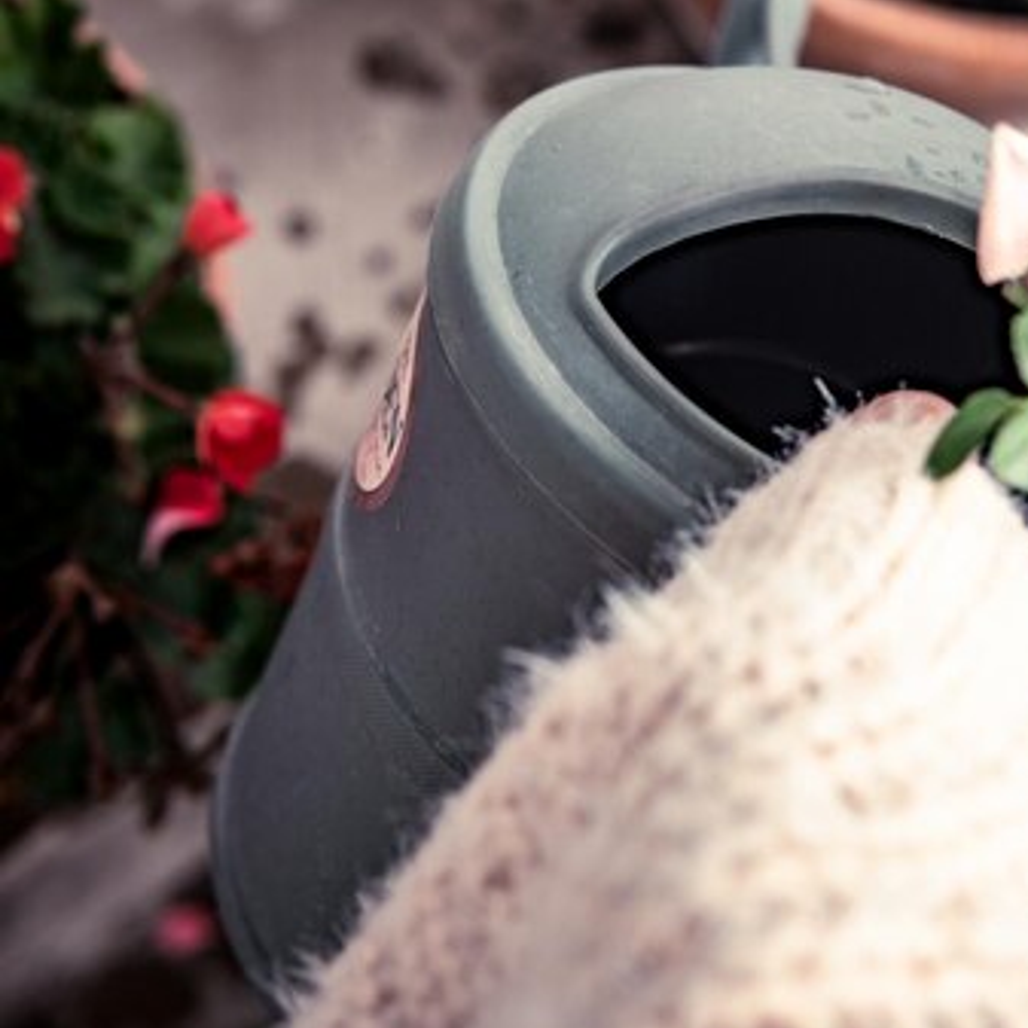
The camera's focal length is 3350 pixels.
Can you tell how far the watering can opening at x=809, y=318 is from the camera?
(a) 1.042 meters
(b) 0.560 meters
(a) 1.042 meters
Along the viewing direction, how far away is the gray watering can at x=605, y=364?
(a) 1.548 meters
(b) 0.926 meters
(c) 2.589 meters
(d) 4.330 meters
(b) 0.926 meters
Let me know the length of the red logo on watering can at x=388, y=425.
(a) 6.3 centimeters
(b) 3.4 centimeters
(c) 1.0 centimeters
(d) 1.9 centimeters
(a) 6.3 centimeters
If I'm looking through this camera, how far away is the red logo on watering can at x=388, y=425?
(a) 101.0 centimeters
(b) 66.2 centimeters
(a) 101.0 centimeters
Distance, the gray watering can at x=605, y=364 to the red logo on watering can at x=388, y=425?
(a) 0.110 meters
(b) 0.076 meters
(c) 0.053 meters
(a) 0.110 meters
